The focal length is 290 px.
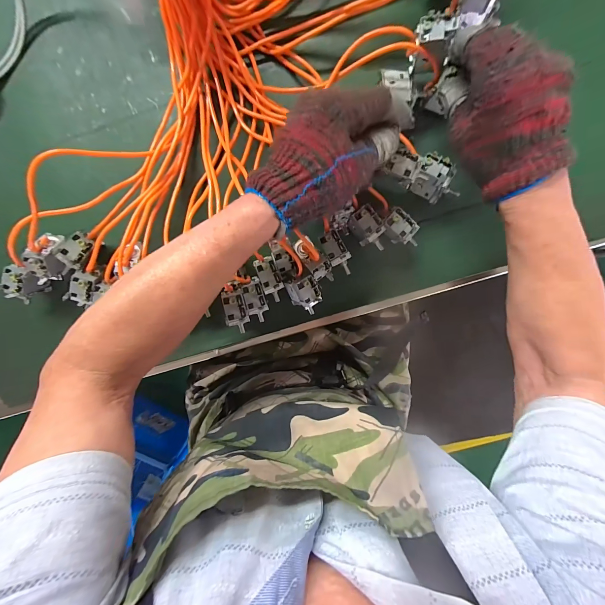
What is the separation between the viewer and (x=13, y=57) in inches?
14.35

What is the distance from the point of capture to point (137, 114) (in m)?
0.36

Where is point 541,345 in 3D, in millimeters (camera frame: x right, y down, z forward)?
(237, 43, 288)

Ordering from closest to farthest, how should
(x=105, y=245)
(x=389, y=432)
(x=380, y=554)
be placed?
(x=380, y=554) → (x=389, y=432) → (x=105, y=245)

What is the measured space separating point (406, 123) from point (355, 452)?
29.1 centimetres

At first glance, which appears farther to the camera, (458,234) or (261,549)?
(458,234)

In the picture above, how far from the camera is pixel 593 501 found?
193 millimetres

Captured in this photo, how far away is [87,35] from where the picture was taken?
34.7cm

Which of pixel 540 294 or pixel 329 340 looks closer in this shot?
pixel 540 294

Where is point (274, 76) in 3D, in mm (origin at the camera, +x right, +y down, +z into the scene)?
(-34, -270, 348)

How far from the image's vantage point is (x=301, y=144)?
22.5cm

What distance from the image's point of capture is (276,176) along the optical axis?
227 millimetres

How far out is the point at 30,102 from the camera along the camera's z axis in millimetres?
372

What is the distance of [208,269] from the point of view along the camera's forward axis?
0.781 feet

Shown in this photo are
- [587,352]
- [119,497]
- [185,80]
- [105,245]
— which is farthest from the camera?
[105,245]

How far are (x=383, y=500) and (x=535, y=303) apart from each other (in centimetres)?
23.7

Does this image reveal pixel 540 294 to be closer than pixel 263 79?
Yes

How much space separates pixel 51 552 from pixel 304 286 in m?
0.27

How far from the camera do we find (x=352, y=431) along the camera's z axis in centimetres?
25.0

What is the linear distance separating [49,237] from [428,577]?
1.565 feet

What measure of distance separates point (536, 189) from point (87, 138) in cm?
50.1

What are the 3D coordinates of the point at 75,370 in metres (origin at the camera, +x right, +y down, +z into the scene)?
(-0.171, 0.051, 0.218)

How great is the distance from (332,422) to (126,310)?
0.20 metres
